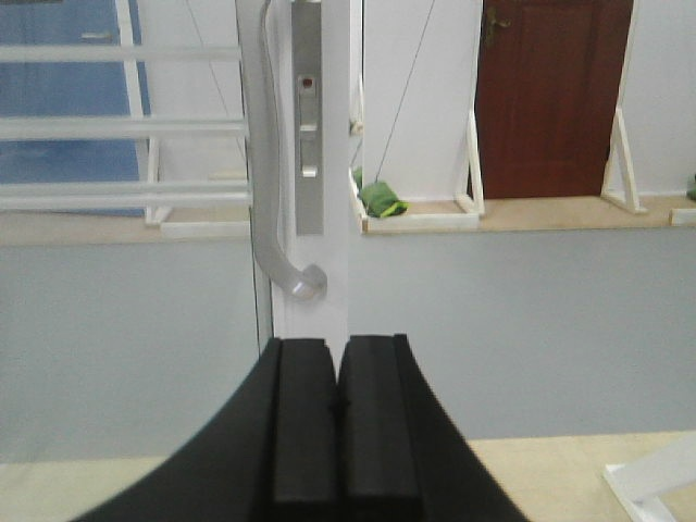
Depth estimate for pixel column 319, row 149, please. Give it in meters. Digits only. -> 0.506
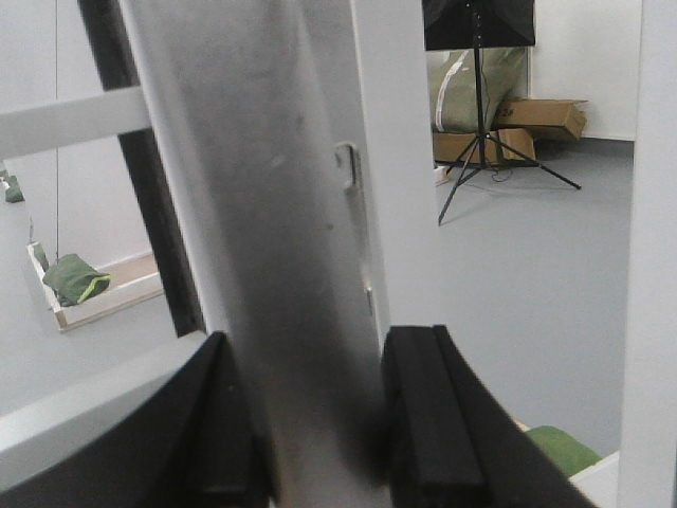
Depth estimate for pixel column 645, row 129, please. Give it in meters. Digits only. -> 0.365
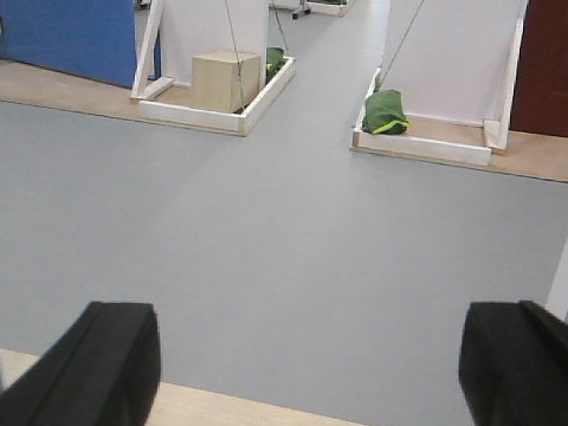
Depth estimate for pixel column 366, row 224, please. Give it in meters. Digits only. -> 2.185
